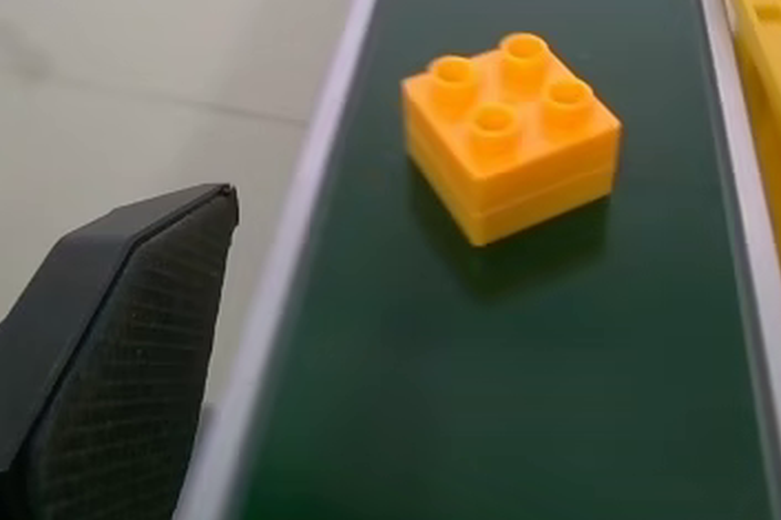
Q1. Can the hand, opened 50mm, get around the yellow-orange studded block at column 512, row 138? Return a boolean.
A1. True

